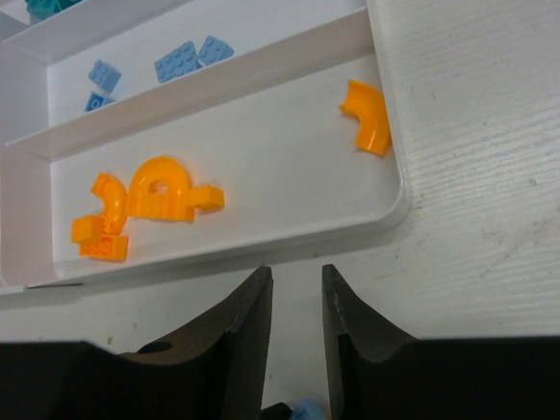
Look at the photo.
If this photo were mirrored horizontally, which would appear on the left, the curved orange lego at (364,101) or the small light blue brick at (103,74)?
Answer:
the curved orange lego
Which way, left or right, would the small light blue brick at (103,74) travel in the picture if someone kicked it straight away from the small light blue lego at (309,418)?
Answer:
left
